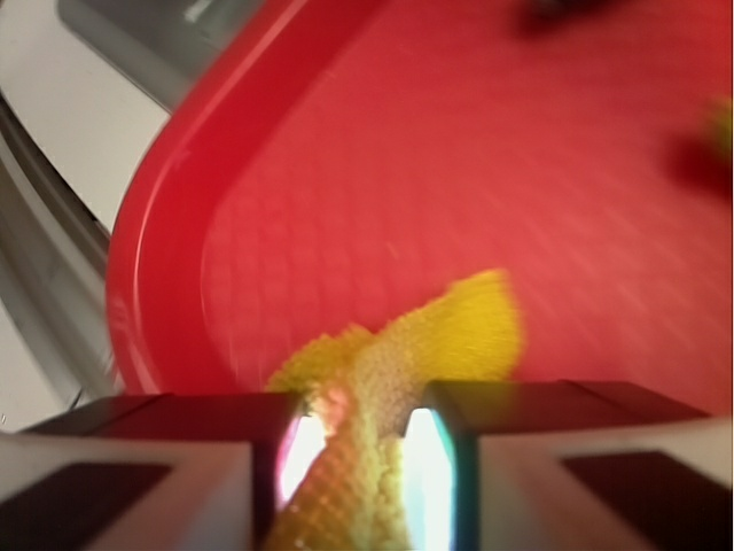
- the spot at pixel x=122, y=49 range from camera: 17.2 cm.
